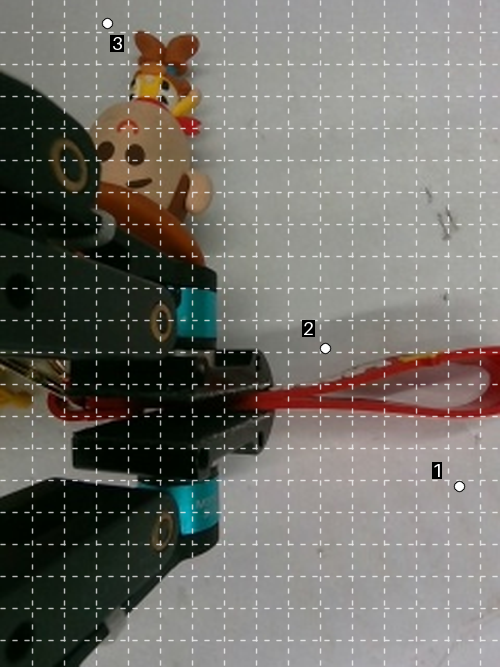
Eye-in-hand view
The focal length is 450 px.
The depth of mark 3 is 0.122 meters.
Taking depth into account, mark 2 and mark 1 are 0.049 meters apart.
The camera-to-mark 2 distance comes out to 0.115 meters.
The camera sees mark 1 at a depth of 0.113 meters.
